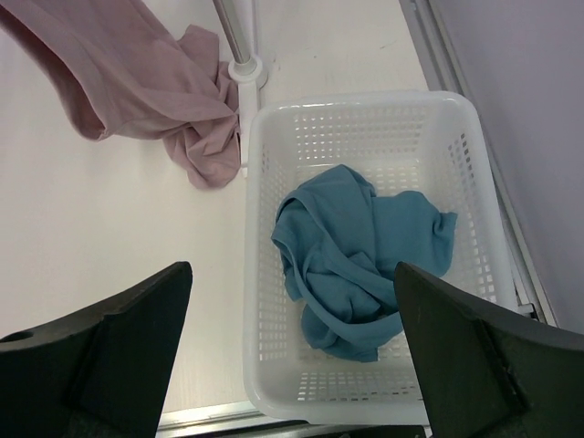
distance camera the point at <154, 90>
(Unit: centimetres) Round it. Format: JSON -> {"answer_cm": 43}
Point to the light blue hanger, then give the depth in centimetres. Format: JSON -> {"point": null, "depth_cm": null}
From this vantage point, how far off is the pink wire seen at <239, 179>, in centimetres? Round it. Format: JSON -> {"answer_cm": null}
